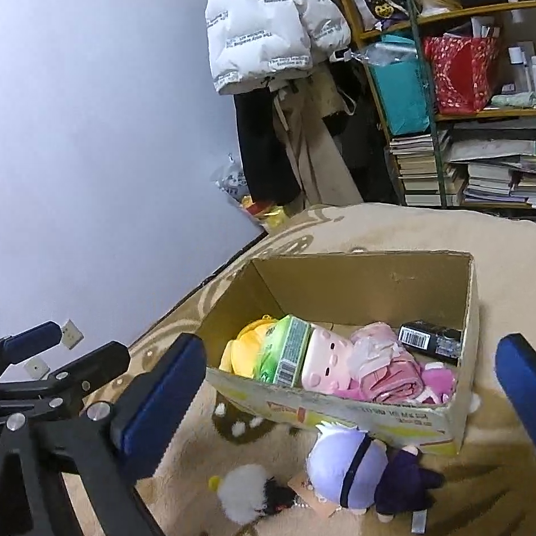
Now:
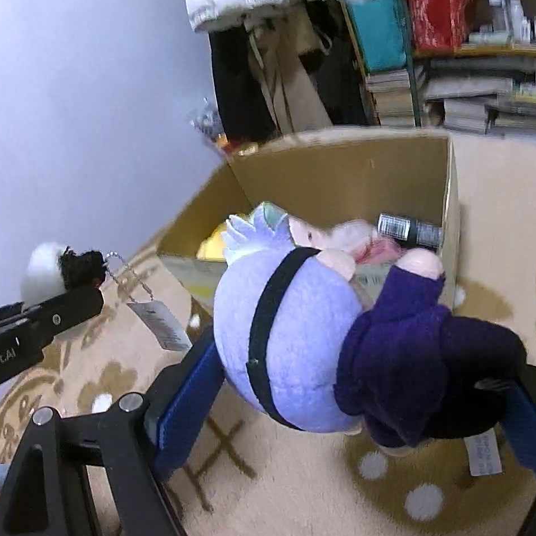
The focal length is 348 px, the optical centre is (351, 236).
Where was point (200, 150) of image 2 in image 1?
[225, 208]
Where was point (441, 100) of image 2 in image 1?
[465, 163]
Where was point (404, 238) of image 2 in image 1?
[423, 349]
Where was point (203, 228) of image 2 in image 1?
[229, 329]
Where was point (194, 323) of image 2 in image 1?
[219, 411]
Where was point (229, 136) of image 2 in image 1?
[254, 199]
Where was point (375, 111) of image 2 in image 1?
[399, 175]
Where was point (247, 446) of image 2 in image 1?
[269, 532]
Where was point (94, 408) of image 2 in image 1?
hidden
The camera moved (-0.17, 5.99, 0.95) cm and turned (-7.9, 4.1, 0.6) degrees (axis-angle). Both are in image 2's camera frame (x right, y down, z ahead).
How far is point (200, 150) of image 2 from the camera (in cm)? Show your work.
In image 1: (225, 208)
Lens distortion: too large to triangulate
Estimated depth ≈ 128.8 cm
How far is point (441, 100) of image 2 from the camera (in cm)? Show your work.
In image 1: (465, 163)
Lens distortion: too large to triangulate
Estimated depth ≈ 109.7 cm
